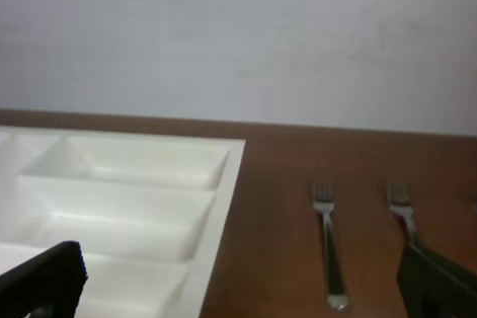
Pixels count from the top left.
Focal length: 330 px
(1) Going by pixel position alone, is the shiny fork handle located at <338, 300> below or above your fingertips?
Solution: below
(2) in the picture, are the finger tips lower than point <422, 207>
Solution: yes
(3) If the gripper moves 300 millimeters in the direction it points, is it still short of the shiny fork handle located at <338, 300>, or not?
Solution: no
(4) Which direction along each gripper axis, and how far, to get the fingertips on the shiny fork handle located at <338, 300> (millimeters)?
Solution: 88 millimeters right; 180 millimeters down; 132 millimeters forward
